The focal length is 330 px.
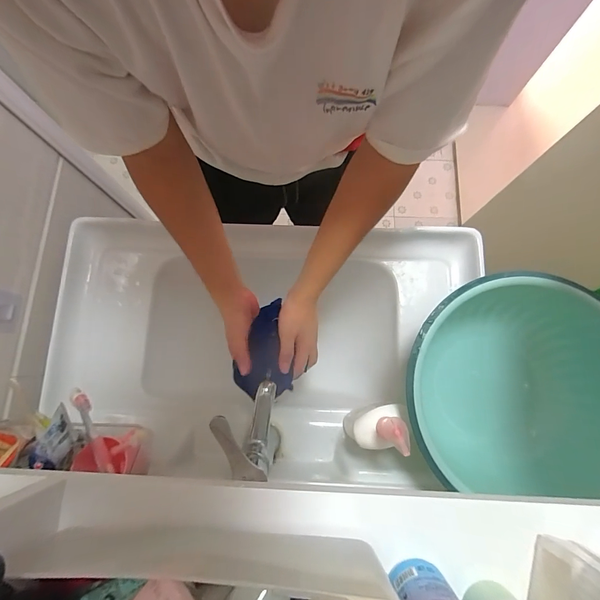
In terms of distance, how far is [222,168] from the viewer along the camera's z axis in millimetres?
620

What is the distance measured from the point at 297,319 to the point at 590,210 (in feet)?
2.276

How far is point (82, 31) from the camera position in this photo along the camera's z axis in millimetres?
238

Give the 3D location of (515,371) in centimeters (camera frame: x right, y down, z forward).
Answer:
(36.7, 12.1, 55.6)

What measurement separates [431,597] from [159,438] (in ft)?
1.679

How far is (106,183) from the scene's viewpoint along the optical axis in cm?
75.2

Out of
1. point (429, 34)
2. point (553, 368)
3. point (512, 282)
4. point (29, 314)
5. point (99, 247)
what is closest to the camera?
point (429, 34)

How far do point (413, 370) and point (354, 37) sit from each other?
382 mm

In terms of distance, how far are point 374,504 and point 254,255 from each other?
43.9 cm

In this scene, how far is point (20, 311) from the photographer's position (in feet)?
1.864

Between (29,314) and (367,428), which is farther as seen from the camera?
(29,314)

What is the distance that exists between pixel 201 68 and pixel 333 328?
1.802 ft

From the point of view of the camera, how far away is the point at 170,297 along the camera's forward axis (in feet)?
2.193

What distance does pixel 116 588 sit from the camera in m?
0.187

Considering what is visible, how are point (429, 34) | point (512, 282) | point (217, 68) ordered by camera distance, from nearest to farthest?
point (429, 34), point (217, 68), point (512, 282)

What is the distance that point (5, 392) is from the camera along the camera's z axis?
551mm

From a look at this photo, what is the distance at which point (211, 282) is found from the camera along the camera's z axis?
47.1 centimetres

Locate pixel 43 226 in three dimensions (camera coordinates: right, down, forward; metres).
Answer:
(-0.479, -0.138, 0.609)

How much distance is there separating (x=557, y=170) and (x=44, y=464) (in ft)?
3.812

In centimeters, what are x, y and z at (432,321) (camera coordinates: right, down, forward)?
(18.8, 3.0, 46.2)

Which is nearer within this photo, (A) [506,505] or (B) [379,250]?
(A) [506,505]

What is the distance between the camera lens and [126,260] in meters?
0.664

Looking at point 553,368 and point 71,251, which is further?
point 71,251
